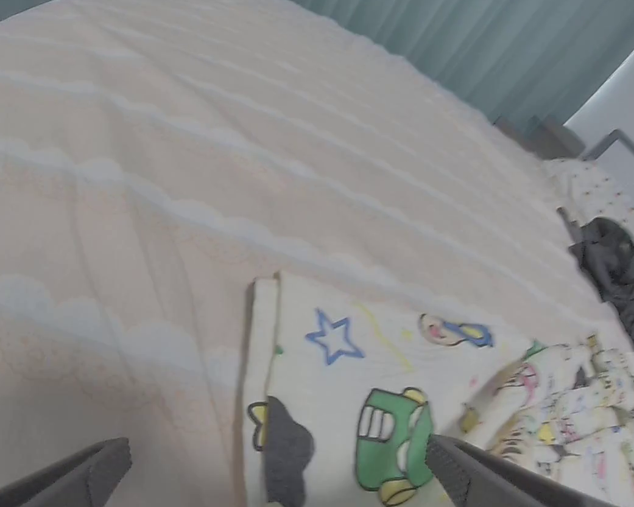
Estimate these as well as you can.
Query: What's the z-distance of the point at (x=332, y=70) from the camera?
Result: About 472 mm.
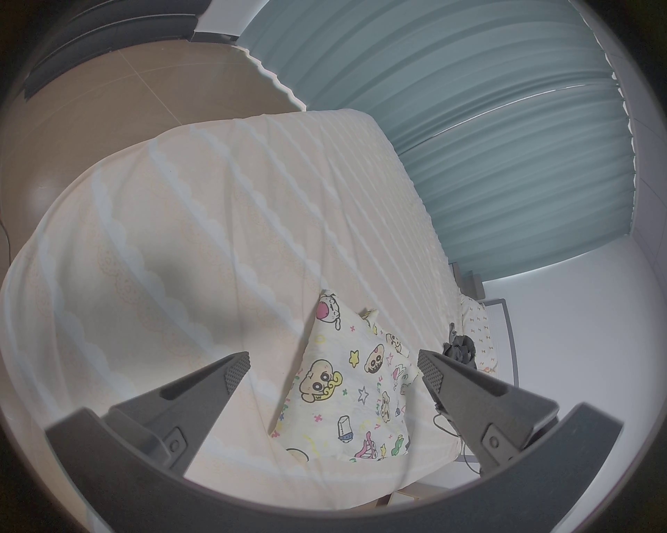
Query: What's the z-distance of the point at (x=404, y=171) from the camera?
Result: About 1004 mm.
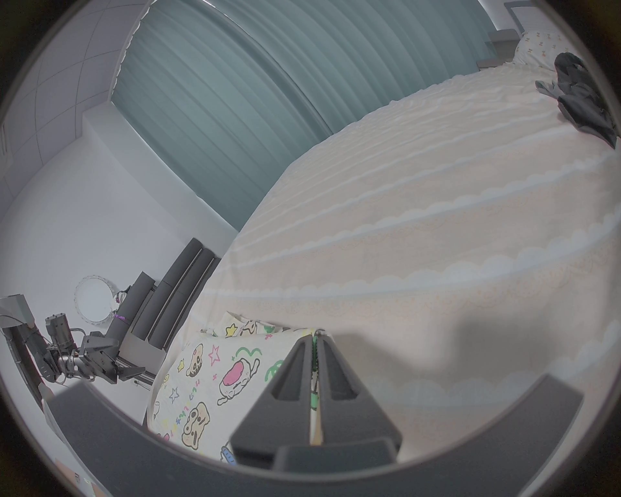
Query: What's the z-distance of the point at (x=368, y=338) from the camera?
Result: About 109 mm.
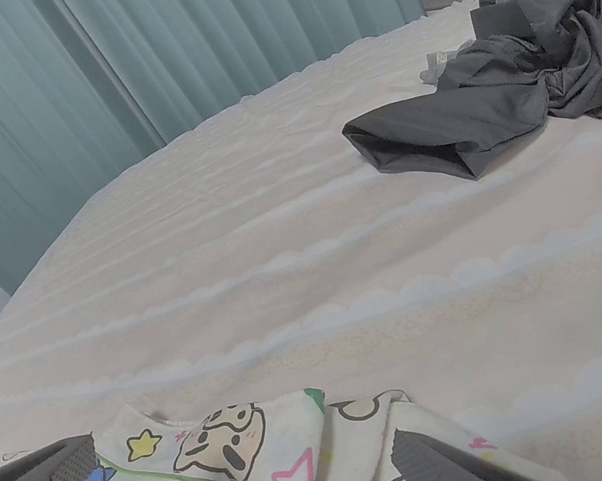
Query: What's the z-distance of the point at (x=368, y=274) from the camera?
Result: About 198 mm.
